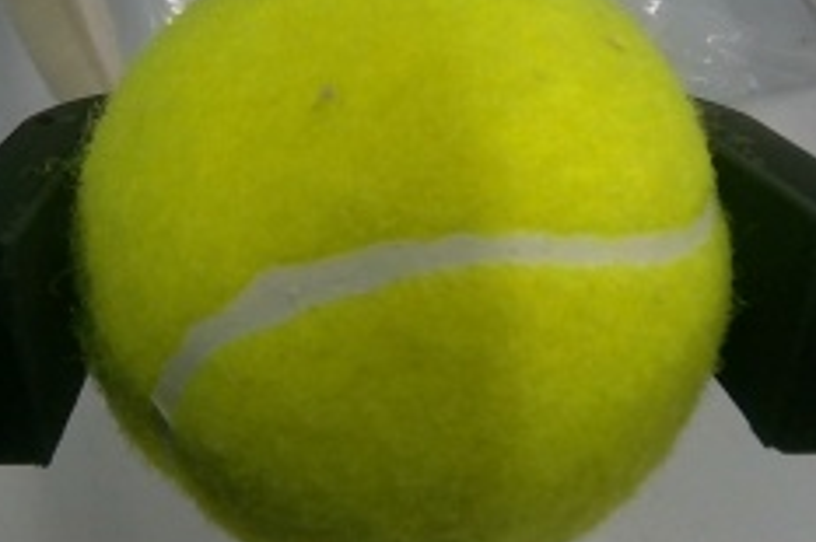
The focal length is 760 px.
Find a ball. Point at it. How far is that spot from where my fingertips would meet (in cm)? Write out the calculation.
Where the fingertips would meet: pixel (384, 204), depth ~ 11.2 cm
Ball: pixel (400, 239), depth ~ 5.7 cm
Forward = object depth - fingertip depth = 5.7 - 11.2 = -5.5 cm
Right of the fingertips ~ -0.3 cm
Down from the fingertips ~ -0.1 cm
Total distance = sqrt(forward**2 + right**2 + down**2) = sqrt((-5.5)**2 + (-0.3)**2 + (-0.1)**2) = 5.5 cm
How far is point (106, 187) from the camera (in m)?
0.072
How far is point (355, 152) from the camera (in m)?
0.059
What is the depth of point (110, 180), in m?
0.071
